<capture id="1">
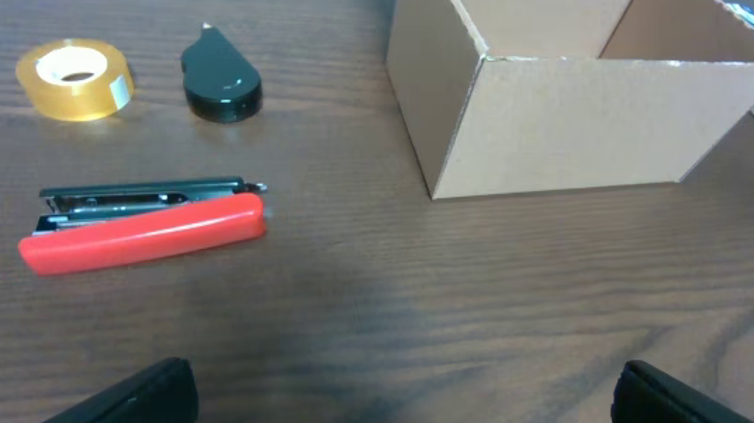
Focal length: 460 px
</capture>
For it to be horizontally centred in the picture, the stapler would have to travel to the right.
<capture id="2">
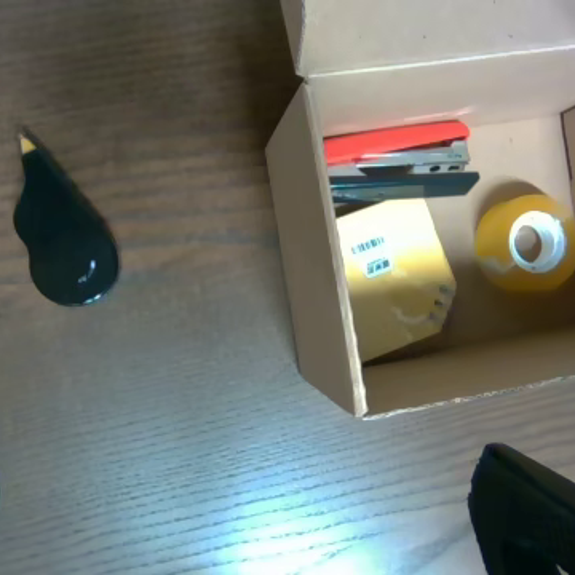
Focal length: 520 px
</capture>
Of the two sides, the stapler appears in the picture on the right.
